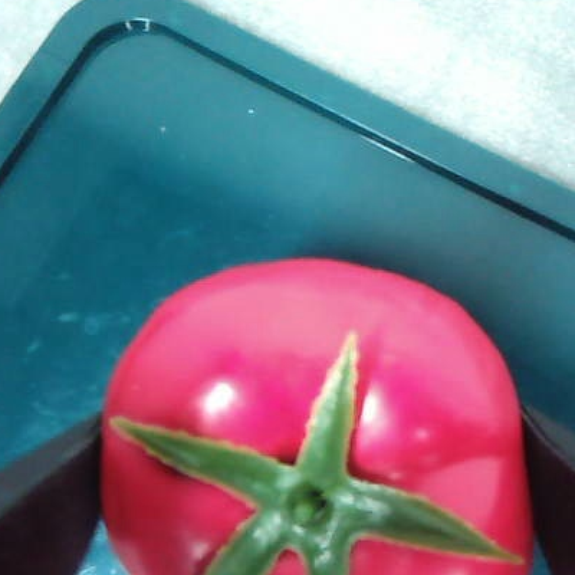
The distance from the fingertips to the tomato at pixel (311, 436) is 0.03m.
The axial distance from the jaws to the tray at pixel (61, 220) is 0.07m.
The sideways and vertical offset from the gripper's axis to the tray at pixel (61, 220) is 0.07m to the left and 0.02m up.
